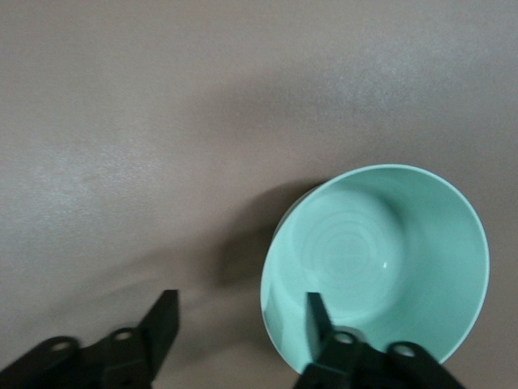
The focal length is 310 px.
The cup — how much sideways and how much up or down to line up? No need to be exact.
right 0.09 m, then up 0.03 m
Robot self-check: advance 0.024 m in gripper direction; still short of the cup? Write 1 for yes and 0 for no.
1
